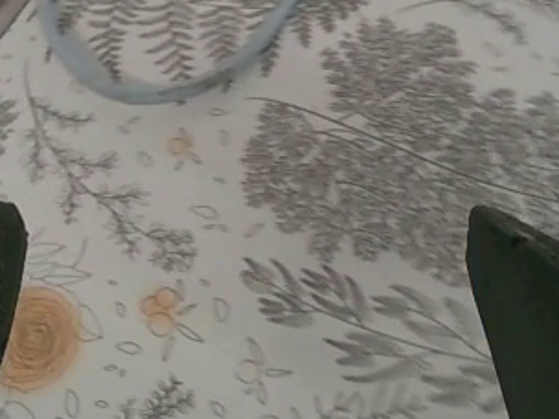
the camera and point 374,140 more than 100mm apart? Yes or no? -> Yes.
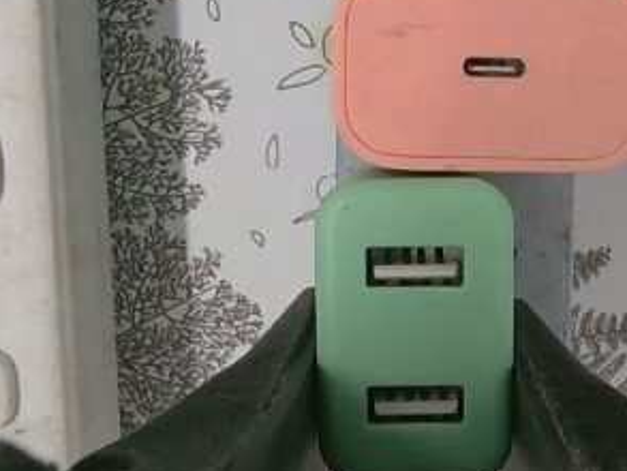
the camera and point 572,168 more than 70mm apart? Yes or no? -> Yes.
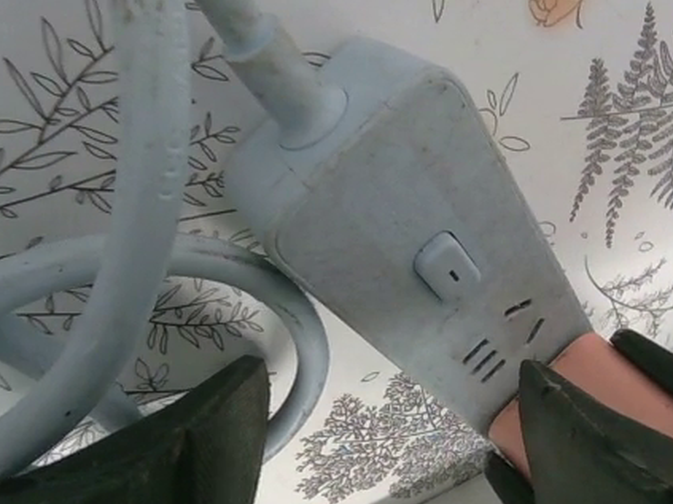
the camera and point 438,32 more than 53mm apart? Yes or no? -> Yes.
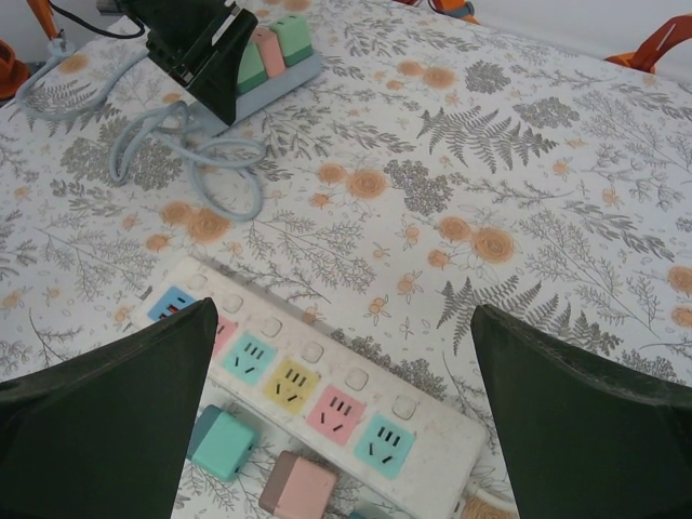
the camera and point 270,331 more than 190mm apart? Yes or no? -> Yes.
